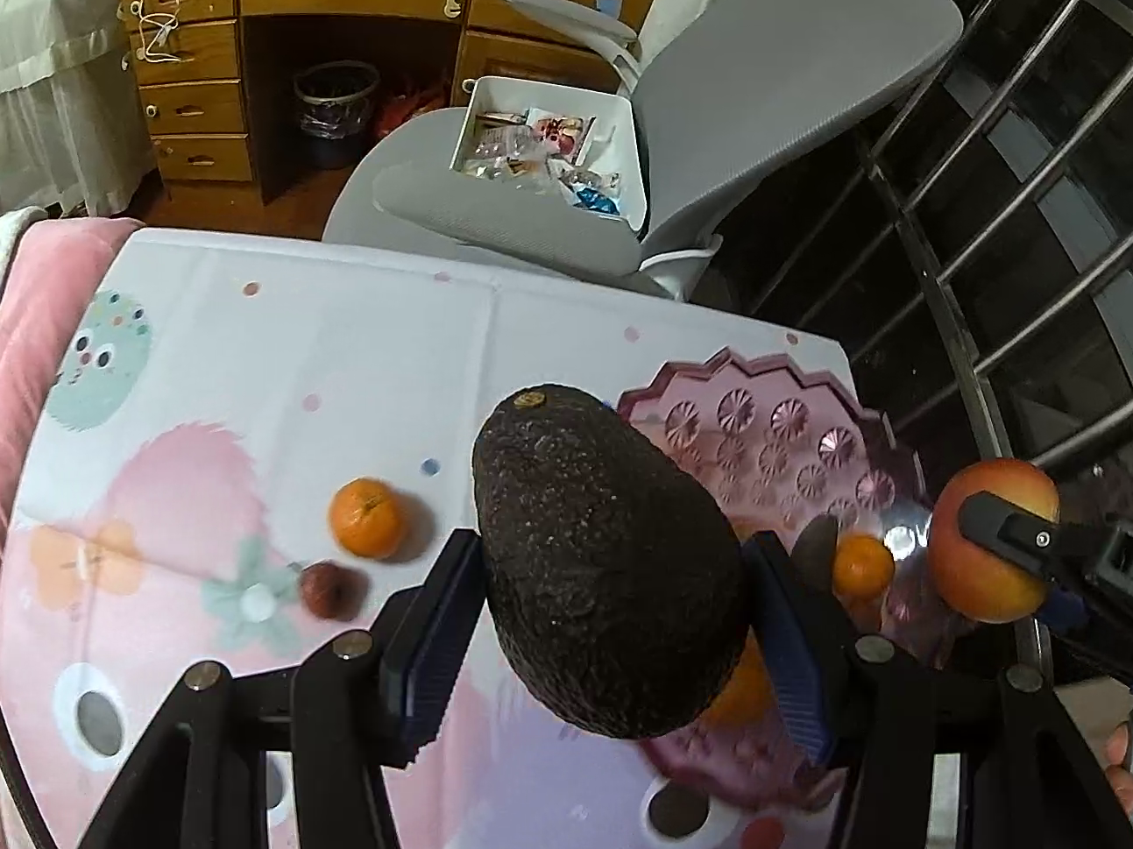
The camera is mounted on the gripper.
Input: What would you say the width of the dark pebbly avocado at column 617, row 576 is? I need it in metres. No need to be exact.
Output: 0.05
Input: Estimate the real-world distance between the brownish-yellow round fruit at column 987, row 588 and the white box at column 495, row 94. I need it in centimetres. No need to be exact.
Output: 87
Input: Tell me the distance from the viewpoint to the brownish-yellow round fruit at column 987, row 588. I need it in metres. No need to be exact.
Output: 0.15
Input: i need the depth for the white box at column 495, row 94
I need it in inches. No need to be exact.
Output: 29
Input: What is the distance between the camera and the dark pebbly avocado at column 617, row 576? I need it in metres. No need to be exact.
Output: 0.09
